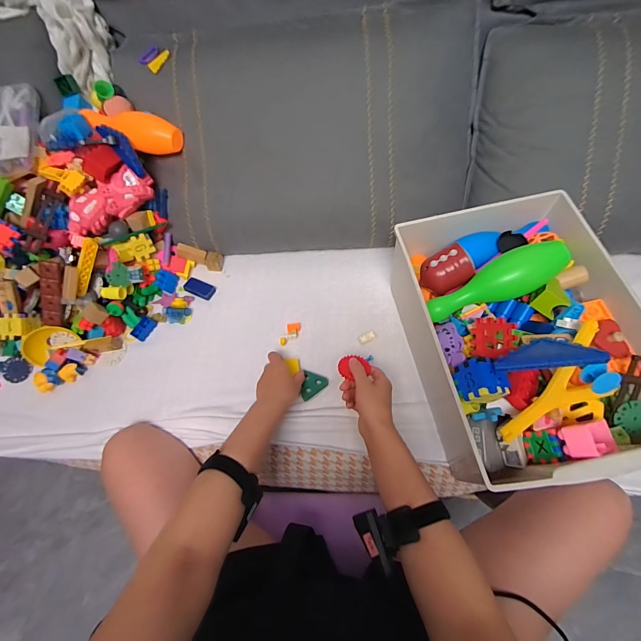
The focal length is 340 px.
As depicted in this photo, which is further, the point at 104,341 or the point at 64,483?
the point at 64,483

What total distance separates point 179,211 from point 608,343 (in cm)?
76.7

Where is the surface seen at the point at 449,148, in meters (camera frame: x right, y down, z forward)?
(0.251, -0.335, 0.672)

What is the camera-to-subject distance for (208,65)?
2.068ft

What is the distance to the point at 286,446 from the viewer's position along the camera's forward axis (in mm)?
592

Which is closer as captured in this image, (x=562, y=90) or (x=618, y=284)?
(x=618, y=284)

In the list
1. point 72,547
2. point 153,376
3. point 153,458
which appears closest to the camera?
point 153,458

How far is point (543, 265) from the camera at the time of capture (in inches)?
18.90

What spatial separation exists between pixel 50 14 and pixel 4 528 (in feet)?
4.00

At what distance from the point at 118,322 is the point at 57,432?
23.4 centimetres

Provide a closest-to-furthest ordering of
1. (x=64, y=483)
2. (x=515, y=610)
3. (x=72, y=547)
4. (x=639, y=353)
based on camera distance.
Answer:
(x=515, y=610) → (x=639, y=353) → (x=72, y=547) → (x=64, y=483)

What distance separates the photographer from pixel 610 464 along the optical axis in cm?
38.8

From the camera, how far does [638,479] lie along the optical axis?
1.898 feet

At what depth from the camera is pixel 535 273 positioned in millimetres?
486

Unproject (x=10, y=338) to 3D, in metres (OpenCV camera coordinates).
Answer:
(-0.582, 0.033, 0.646)

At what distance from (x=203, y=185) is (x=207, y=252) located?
0.13 metres

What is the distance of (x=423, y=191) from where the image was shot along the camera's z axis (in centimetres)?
69.3

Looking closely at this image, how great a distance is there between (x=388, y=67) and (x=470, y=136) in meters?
0.23

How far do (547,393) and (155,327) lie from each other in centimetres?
67.8

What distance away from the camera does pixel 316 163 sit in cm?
70.3

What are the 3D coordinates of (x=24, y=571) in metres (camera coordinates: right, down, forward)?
(-0.779, 0.660, 0.906)

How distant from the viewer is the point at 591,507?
46.0 centimetres

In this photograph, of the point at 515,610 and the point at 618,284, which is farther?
the point at 618,284
